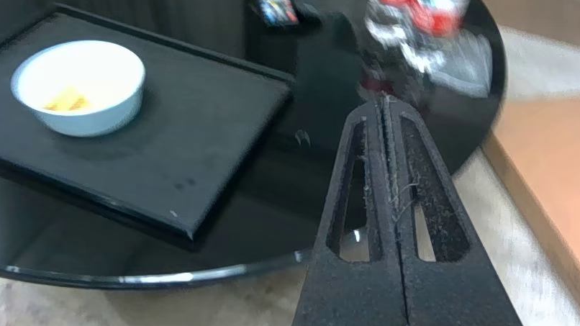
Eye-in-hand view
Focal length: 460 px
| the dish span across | 13.0 centimeters. |
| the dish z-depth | 51.3 centimeters. |
